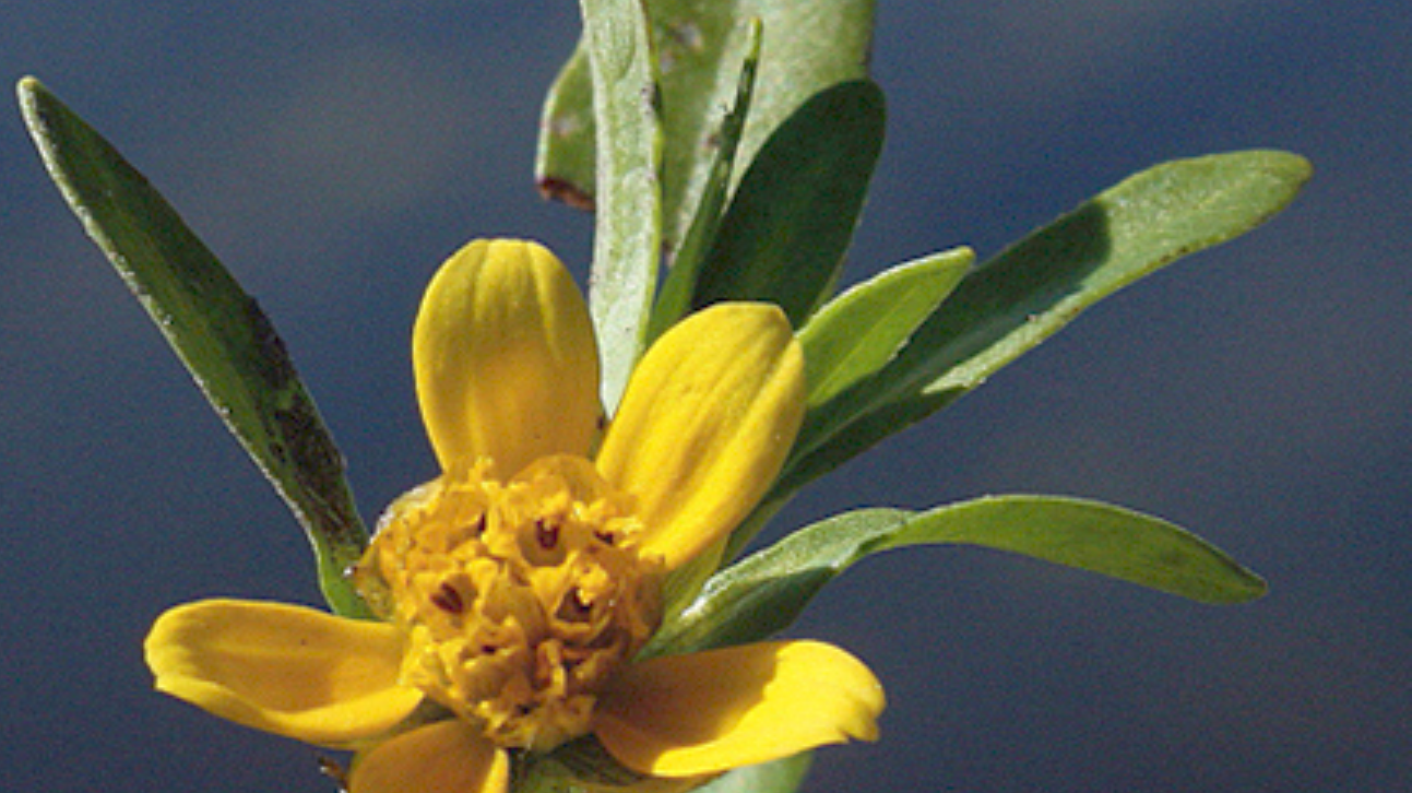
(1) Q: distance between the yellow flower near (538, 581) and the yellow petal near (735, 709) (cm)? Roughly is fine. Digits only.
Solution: 1
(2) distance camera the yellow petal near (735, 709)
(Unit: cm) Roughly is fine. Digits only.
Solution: 13
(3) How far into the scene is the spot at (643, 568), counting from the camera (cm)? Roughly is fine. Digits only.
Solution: 14
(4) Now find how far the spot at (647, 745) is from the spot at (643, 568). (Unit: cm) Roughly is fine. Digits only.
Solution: 1
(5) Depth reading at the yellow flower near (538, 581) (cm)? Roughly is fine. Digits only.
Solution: 13
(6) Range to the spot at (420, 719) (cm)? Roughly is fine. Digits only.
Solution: 14
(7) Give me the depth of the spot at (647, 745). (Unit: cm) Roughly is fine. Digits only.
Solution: 13
